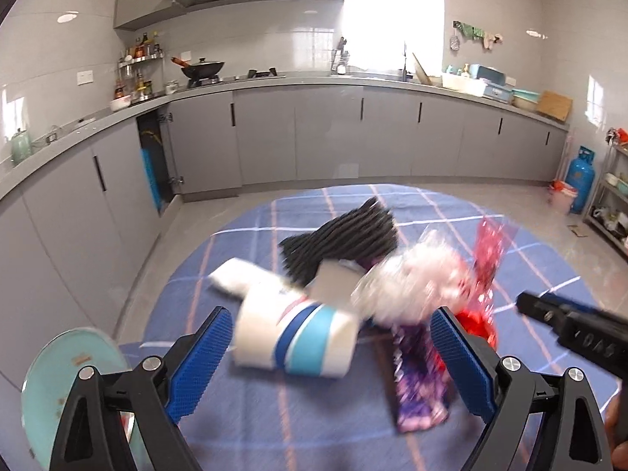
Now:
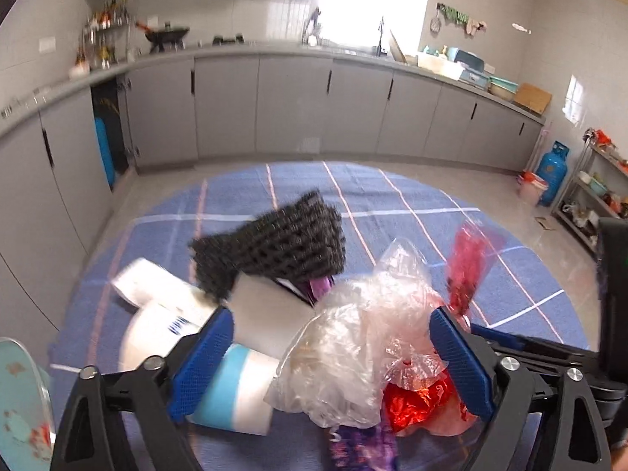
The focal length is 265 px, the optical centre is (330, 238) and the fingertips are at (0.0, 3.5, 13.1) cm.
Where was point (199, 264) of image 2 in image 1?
[291, 254]
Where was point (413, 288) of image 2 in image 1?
[442, 253]
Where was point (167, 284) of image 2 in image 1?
[259, 274]
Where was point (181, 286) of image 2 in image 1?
[270, 275]
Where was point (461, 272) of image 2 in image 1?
[483, 256]
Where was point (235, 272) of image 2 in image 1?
[318, 259]
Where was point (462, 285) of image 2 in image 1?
[485, 266]
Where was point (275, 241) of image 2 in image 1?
[351, 231]
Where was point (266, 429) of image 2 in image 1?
[346, 372]
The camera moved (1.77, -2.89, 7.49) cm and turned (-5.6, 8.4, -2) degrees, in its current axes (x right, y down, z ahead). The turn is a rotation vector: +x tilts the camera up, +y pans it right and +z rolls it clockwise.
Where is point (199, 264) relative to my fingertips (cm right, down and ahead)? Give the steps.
Same point in image 1: (291, 254)
Lens distortion: too large to triangulate
Depth by eye ≈ 16.8 cm
Right of the camera ≈ -9.1 cm
Down from the camera ≈ 1.8 cm
Offset = (right, down, depth) − fingertips = (-9.1, 1.8, 16.8) − (0.0, 3.5, 13.1) = (-9.1, -1.7, 3.7) cm
Between the fingers? no
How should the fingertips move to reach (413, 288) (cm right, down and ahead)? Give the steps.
Same point in image 1: (442, 253)
Lens distortion: small
Corrected for the turn = (442, 253) rotated by (5.6, -8.4, 2) degrees = (398, 230)
Disparity in y = 230 − 288 = -58 px
Pixels from centre = 230 − 238 = -8 px
Depth = (focal length × move down − pixels from centre × move ahead) ÷ disparity = (265 × (-2.89) − (-8) × 7.49) ÷ (-58) = (-765.85 − (-59.92)) ÷ (-58) = -705.93 ÷ (-58) = 12.2 cm
Right of the camera ≈ 4.0 cm
Down from the camera ≈ 2.4 cm
Offset = (right, down, depth) − fingertips = (4.0, 2.4, 12.2) − (0.0, 3.5, 13.1) = (4.0, -1.1, -0.9) cm
Between the fingers? maybe
